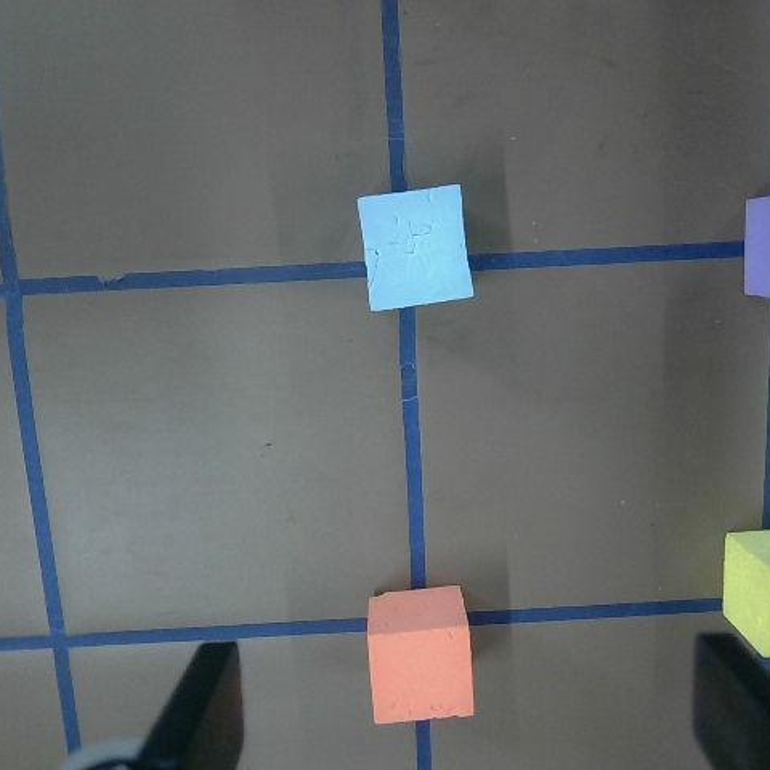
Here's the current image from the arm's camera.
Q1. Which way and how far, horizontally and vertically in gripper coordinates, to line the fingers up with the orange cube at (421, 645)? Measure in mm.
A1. 5 millimetres to the left / 125 millimetres down

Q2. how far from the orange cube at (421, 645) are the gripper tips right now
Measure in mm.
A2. 304 millimetres

